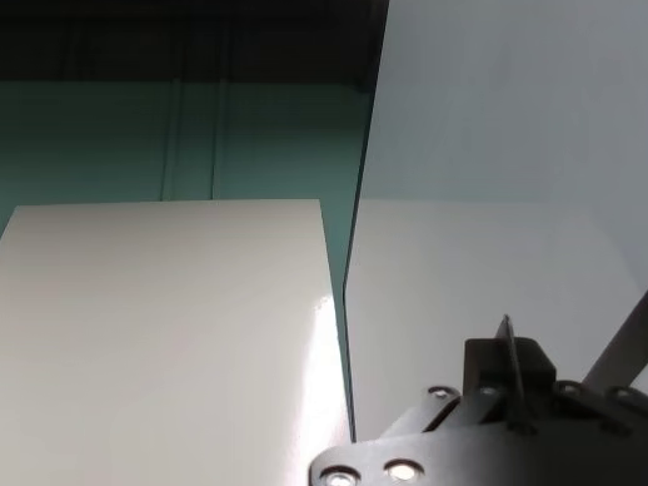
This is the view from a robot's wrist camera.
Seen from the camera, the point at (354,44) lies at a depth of 242 centimetres.
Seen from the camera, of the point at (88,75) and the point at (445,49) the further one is the point at (88,75).
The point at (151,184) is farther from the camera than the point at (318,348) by 46 centimetres.
